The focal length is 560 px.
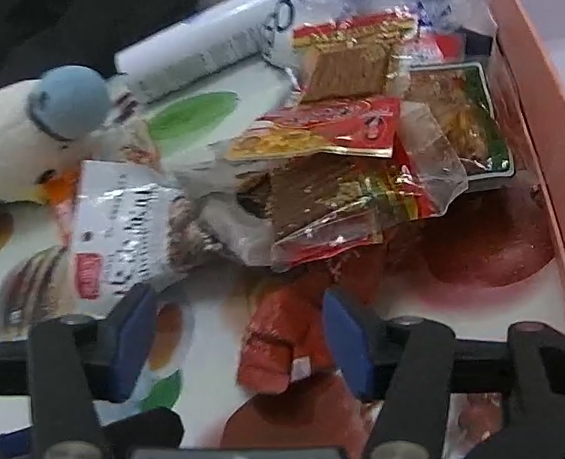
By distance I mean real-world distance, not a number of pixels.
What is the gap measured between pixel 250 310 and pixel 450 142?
15.0 cm

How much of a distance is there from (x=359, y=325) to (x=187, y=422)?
212mm

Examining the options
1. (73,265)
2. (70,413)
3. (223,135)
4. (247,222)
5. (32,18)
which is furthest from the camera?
(32,18)

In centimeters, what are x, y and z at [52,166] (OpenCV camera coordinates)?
(-19.9, -5.2, 45.3)

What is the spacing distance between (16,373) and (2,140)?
1.308 ft

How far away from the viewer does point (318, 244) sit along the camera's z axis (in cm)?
27.2

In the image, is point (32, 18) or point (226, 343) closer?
point (226, 343)

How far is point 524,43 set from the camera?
0.788 ft

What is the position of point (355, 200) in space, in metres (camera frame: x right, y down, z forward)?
(0.036, -0.014, 0.274)

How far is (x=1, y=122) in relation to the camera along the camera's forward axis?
0.420 m

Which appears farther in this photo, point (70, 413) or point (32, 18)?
point (32, 18)

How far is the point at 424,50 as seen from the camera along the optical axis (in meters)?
0.343

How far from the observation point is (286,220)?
28.8cm

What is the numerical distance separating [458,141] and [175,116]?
294 mm

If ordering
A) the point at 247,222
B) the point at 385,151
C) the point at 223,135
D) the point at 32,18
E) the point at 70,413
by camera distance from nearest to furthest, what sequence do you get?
the point at 70,413
the point at 385,151
the point at 247,222
the point at 223,135
the point at 32,18

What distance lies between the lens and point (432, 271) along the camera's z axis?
0.301 metres

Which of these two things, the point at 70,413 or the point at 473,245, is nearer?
the point at 70,413

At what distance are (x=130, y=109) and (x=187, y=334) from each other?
0.304 meters

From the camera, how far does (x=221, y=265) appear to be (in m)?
0.362

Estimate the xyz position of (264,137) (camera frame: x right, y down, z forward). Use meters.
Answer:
(-0.010, -0.052, 0.312)

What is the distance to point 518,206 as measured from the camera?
0.307 metres

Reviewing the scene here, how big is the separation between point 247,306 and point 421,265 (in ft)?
0.342

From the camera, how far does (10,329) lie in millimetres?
388
